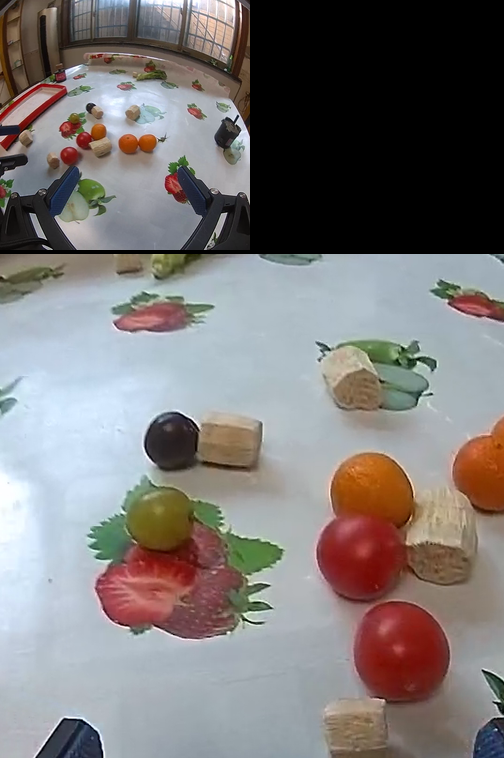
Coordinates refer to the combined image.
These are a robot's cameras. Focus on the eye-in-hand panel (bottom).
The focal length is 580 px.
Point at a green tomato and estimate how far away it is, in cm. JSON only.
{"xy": [158, 518], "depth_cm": 22.2}
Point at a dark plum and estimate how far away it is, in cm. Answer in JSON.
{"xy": [171, 440], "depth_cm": 25.5}
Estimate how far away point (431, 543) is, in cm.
20.9
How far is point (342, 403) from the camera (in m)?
0.30
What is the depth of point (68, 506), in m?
0.25
